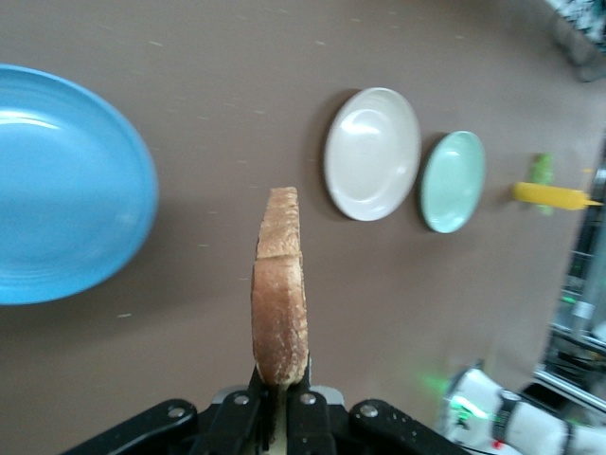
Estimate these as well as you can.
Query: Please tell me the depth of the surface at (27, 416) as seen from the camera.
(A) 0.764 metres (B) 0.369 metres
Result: (B) 0.369 metres
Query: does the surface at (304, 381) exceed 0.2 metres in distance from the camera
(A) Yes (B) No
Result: (B) No
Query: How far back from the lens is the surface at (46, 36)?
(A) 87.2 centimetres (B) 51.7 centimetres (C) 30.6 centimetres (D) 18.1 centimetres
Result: (C) 30.6 centimetres
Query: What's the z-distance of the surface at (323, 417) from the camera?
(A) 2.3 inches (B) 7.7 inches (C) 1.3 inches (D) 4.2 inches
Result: (D) 4.2 inches
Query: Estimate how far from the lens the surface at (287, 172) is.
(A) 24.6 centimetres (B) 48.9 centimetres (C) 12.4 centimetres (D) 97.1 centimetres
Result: (B) 48.9 centimetres
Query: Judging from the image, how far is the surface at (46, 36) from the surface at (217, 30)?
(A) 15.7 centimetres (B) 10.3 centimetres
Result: (A) 15.7 centimetres
